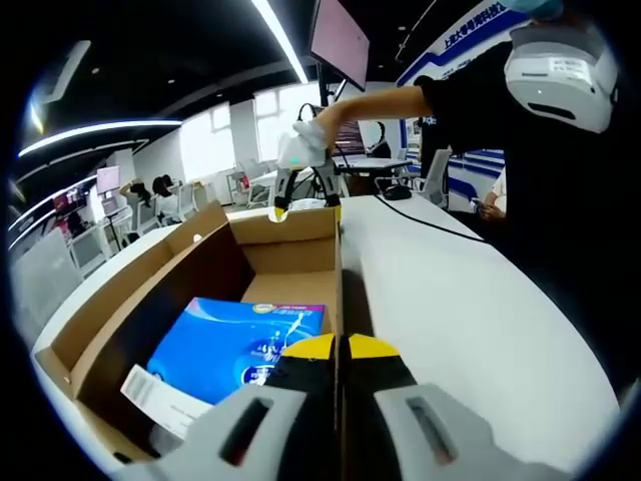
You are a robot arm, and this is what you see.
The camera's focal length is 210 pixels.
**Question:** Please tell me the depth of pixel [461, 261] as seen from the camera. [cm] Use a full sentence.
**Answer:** Relative to the camera, pixel [461, 261] sits at a depth of 27.1cm.

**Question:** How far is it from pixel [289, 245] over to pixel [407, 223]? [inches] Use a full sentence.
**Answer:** The real-world distance between pixel [289, 245] and pixel [407, 223] is approximately 10.5in.

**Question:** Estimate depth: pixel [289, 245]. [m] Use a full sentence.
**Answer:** The estimated depth of pixel [289, 245] from the camera is 0.304m.

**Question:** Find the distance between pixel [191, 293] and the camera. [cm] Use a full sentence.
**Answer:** Looking through the camera, pixel [191, 293] is about 18.4cm away.

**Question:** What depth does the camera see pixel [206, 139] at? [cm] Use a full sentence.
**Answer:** The range from the camera to pixel [206, 139] is 365.4cm.

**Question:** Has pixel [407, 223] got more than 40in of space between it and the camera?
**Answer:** no

